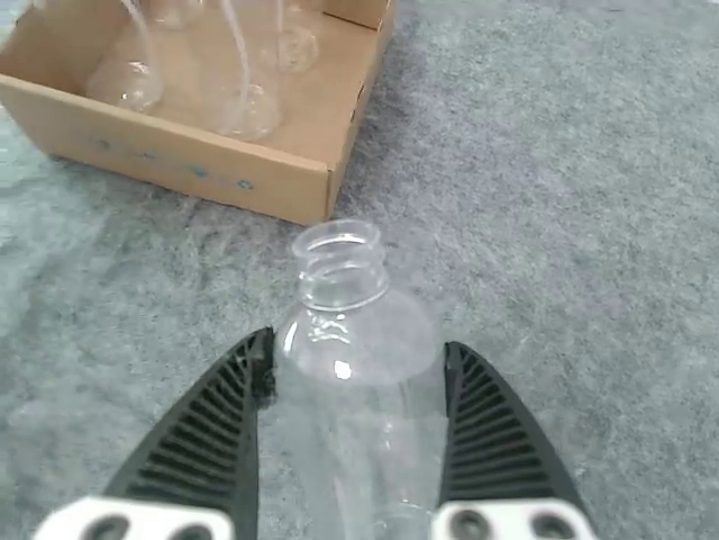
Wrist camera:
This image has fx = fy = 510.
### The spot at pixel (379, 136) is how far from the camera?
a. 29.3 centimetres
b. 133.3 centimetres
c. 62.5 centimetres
a. 29.3 centimetres

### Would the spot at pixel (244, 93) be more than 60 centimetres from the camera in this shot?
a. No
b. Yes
a. No

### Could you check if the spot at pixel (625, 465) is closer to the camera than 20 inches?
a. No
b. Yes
b. Yes

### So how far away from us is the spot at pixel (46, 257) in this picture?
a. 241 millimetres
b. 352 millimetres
a. 241 millimetres

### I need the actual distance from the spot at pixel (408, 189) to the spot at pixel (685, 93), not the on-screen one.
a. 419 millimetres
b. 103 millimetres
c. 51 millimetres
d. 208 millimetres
d. 208 millimetres

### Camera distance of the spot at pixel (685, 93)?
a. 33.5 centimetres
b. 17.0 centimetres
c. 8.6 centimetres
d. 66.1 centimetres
a. 33.5 centimetres

